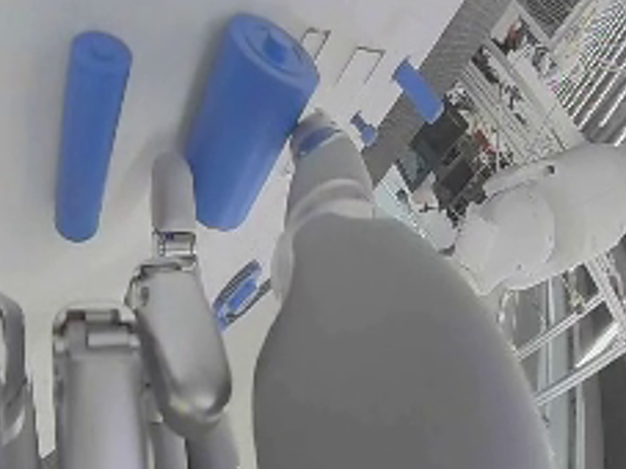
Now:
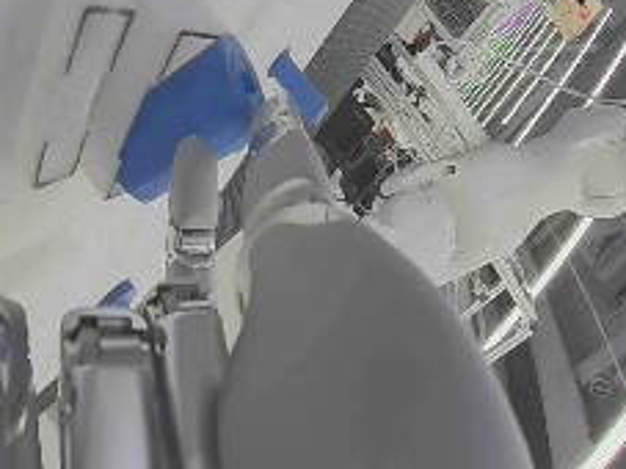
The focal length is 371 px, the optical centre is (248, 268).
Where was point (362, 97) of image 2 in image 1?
[455, 99]
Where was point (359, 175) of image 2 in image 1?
[453, 178]
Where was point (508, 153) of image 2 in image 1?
[604, 153]
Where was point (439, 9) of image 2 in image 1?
[532, 6]
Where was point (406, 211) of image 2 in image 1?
[508, 209]
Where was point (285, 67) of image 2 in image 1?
[406, 72]
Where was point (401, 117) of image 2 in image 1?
[496, 119]
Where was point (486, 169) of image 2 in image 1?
[583, 170]
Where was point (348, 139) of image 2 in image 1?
[442, 142]
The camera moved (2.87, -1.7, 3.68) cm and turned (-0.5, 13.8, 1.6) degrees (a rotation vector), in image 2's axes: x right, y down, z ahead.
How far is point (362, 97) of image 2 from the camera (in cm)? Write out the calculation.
Same point in image 1: (455, 99)
Lens distortion: too large to triangulate
Depth ≈ 175.8 cm
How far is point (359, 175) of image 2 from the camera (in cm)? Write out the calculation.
Same point in image 1: (453, 178)
Lens distortion: too large to triangulate
Depth ≈ 190.0 cm
